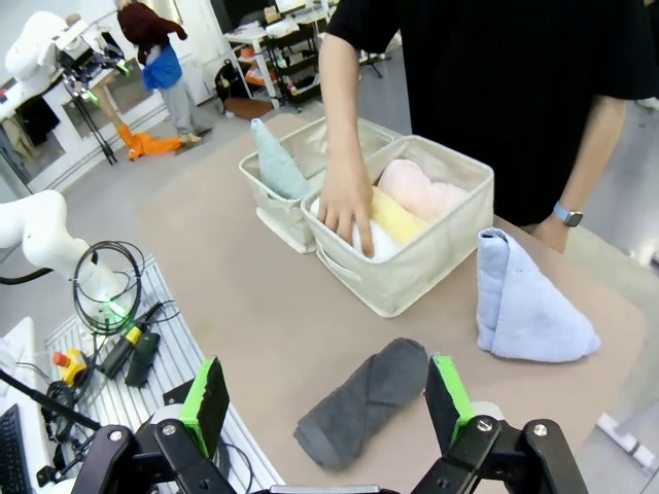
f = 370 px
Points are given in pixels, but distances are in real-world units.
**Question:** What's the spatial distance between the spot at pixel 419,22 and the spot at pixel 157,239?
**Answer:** They're about 78.8 cm apart.

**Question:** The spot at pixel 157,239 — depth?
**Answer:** Looks like 90.1 cm.

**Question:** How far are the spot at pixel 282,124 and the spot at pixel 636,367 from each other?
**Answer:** Somewhere around 159.4 cm.

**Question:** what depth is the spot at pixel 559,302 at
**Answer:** Close to 44.2 cm.

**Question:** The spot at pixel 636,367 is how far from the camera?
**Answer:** 105.2 cm from the camera.

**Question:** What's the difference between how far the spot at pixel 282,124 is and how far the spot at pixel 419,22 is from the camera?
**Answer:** Approximately 58.0 cm.

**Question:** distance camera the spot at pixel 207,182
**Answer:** Roughly 101.4 cm from the viewpoint.

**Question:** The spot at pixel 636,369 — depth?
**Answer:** Somewhere near 104.7 cm.

